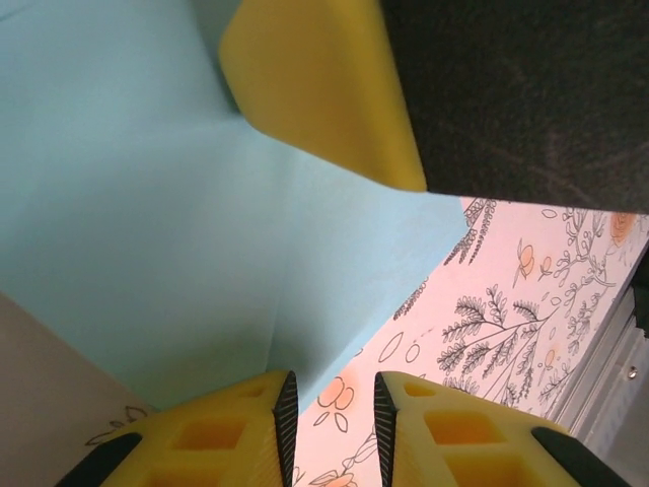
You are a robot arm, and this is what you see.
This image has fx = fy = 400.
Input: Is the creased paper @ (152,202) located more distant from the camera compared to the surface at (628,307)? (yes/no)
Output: no
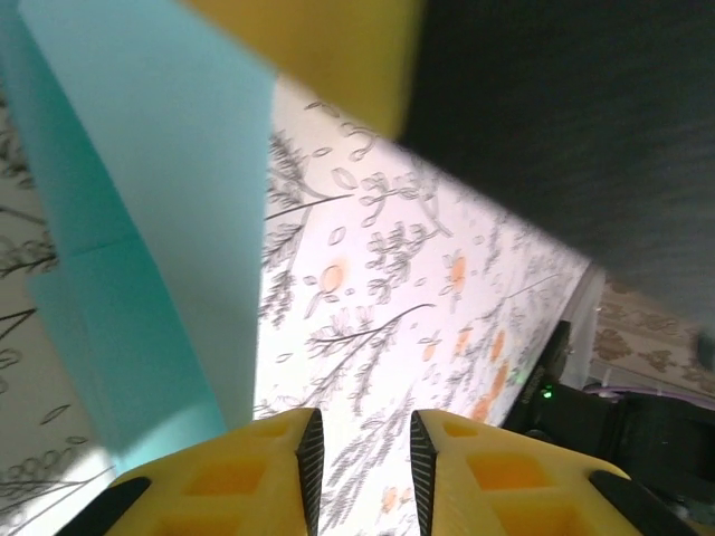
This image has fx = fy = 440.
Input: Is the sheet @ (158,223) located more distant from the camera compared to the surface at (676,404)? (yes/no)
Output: no
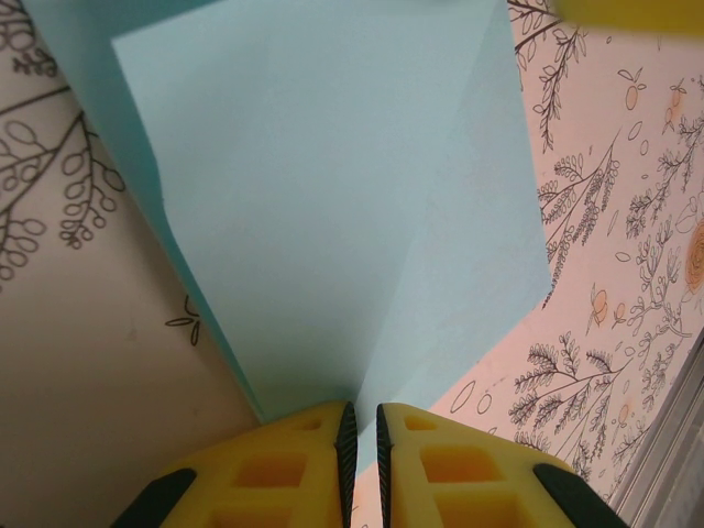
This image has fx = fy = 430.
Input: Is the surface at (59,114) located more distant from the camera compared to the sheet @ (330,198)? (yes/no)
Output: no
